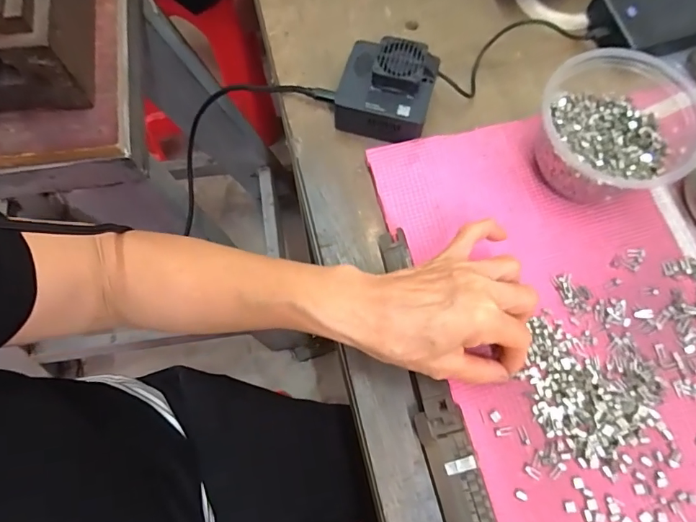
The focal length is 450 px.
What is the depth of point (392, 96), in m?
0.367
